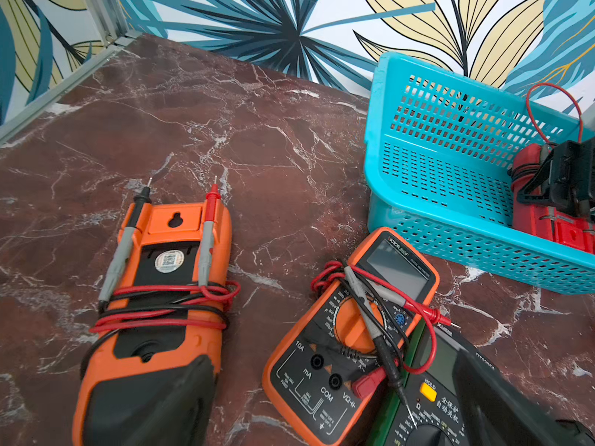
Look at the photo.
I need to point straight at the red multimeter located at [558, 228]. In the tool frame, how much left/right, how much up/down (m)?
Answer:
The alignment correction needed for the red multimeter located at [558, 228] in the gripper frame is 0.250 m to the right and 0.044 m down.
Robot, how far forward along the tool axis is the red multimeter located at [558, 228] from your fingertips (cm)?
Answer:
The approach-axis offset between the TCP and the red multimeter located at [558, 228] is 18.4 cm.
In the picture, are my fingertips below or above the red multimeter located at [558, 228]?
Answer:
The fingertips appear below the red multimeter located at [558, 228] in the picture.
